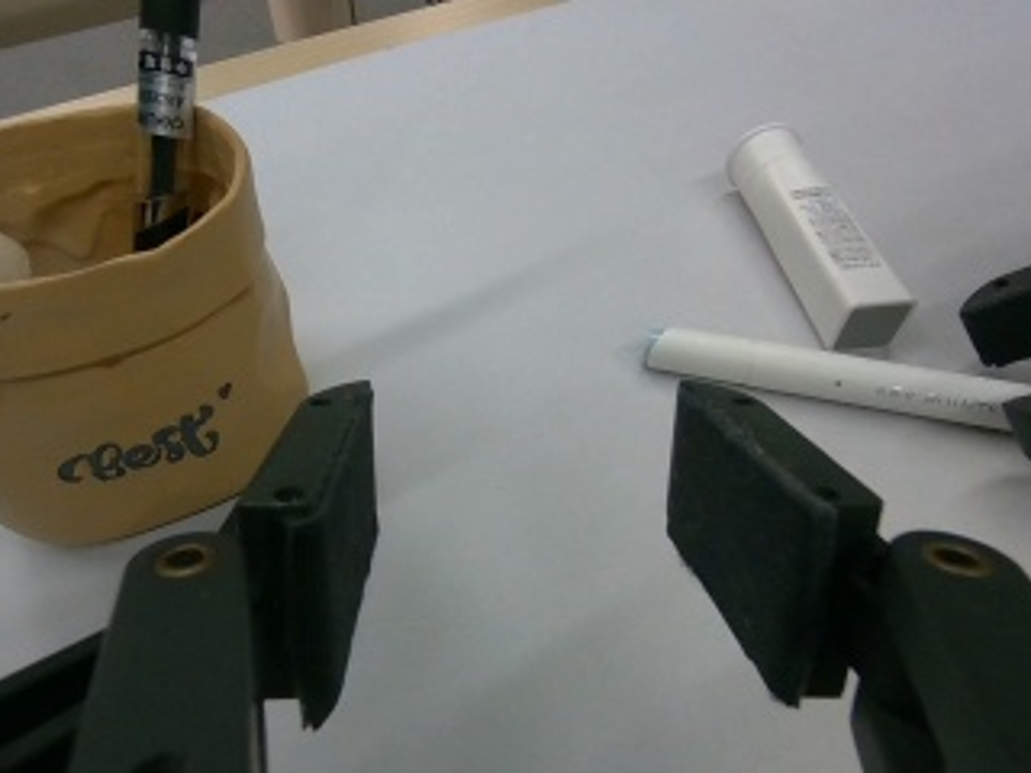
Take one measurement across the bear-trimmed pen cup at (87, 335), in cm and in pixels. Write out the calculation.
Actual size ≈ 9.7 cm
Endpoints: (30, 123), (141, 531)
Size in the image = √((141 - 30)² + (531 - 123)²) = 423 px
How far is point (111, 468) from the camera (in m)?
0.15
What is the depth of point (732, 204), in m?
0.26
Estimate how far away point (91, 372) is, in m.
0.13
